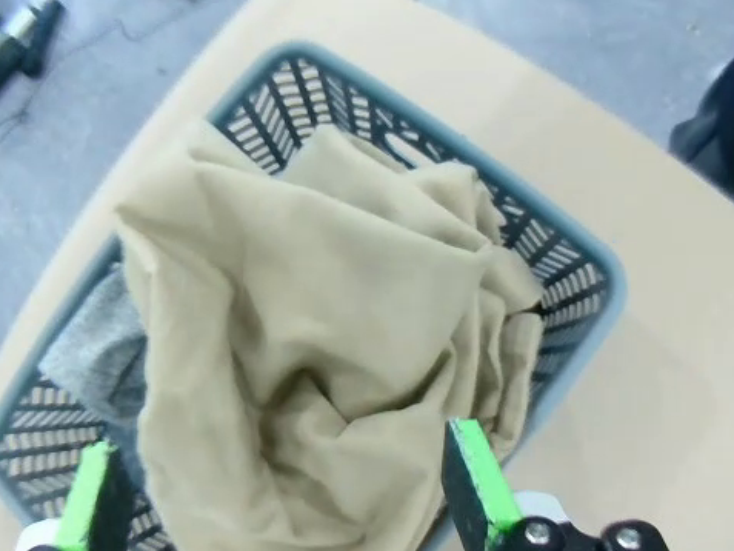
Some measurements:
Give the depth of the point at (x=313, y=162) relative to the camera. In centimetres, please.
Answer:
Close to 24 cm.
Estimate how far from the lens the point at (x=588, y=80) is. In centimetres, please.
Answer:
132 cm from the camera.
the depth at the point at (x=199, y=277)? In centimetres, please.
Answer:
Roughly 20 cm from the viewpoint.
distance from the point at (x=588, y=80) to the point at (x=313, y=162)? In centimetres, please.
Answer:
Estimated: 132 cm.
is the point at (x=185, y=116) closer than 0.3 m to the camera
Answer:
no
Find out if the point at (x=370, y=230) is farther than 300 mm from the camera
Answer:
no
